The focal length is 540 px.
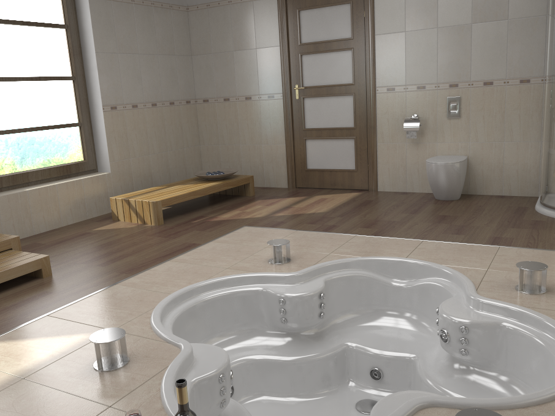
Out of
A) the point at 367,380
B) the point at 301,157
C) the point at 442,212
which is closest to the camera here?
the point at 367,380

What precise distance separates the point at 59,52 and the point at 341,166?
3.04 metres

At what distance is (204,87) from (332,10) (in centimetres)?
180

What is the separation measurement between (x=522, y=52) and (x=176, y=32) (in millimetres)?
3664

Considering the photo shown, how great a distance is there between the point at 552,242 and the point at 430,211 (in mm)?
1195

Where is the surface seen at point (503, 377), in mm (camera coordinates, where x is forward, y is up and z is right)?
(2631, -819, 1090)

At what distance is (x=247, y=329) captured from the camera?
3.29 meters

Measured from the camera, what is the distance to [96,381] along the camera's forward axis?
85.3 inches

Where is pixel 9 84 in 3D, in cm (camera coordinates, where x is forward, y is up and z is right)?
(468, 107, -232)

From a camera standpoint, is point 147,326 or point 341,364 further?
point 341,364

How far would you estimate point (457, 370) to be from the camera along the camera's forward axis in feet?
9.18

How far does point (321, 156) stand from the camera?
6016 mm

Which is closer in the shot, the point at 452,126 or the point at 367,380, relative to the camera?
the point at 367,380

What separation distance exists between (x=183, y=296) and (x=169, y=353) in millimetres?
720

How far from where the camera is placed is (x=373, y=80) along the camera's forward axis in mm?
5506

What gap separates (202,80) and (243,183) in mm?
1565

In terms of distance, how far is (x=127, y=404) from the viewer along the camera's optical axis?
199 cm

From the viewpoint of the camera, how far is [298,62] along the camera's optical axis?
232 inches

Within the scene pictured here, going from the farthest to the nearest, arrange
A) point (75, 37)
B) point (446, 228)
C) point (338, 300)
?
point (75, 37) > point (446, 228) > point (338, 300)

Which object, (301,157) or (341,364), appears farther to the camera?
(301,157)

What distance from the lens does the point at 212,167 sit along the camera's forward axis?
22.1ft

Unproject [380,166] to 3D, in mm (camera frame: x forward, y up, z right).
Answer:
(5678, 426, 1069)

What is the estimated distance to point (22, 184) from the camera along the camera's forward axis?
190 inches
